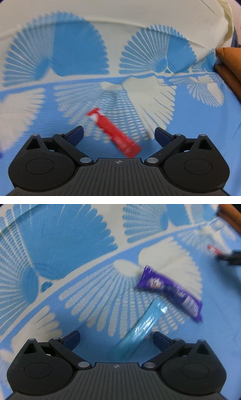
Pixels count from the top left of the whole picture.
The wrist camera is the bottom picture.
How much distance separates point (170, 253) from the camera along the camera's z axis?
0.575 feet

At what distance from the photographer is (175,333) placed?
12.8 cm

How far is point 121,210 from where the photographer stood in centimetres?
14.7

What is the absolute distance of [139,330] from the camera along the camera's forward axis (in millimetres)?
136

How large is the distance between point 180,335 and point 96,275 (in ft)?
0.479

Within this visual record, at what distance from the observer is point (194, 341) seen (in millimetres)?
120

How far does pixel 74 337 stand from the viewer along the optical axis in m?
0.117

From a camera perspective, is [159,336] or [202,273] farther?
[202,273]

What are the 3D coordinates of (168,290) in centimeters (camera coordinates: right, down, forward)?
(6.9, -2.0, 14.1)

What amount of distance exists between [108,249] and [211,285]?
193 millimetres

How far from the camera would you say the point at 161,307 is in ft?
0.471

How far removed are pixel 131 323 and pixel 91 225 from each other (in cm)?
16.1

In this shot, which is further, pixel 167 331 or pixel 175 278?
pixel 175 278

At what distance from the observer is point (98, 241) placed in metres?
0.163

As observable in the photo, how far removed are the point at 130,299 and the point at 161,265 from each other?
0.271ft

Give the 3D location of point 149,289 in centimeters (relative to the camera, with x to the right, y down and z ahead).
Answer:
(4.5, -2.1, 15.4)

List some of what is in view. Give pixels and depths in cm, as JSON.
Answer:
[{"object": "light blue snack bar", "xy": [141, 329], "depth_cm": 13.6}, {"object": "purple snack bar", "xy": [170, 293], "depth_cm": 14.2}]
